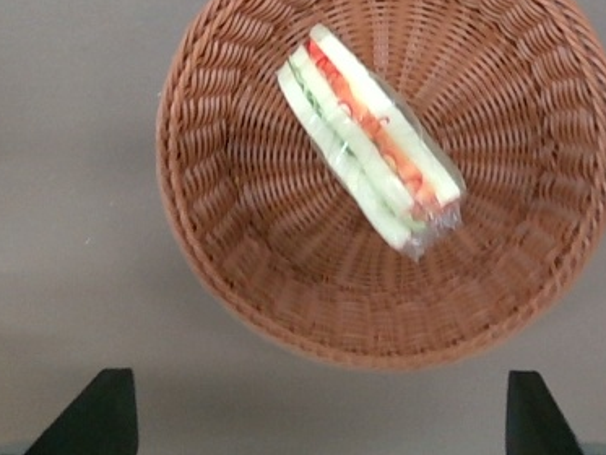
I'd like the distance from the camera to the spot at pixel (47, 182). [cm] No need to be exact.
47 cm

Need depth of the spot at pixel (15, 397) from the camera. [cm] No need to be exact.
54 cm

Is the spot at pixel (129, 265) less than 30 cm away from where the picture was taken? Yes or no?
No

